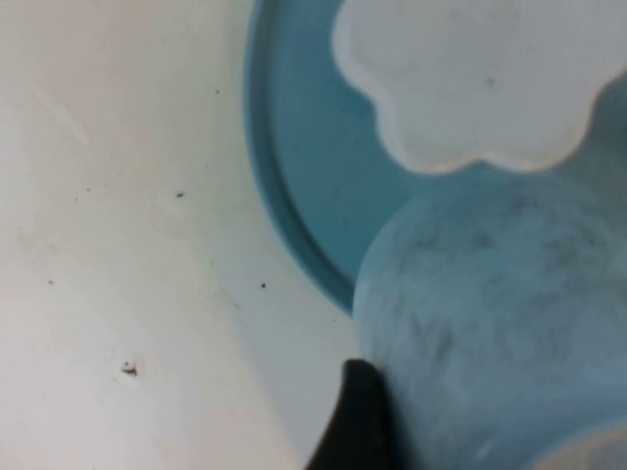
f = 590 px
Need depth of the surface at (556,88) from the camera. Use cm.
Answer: Looks like 21.1 centimetres.
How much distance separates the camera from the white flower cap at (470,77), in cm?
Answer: That's 21.5 centimetres.
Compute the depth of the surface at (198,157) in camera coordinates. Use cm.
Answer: The surface at (198,157) sits about 22.6 centimetres away.
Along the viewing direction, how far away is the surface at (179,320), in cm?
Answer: I'd estimate 24.4 centimetres.
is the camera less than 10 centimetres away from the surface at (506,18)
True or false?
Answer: false
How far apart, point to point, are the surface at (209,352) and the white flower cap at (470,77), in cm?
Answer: ~14.8 centimetres
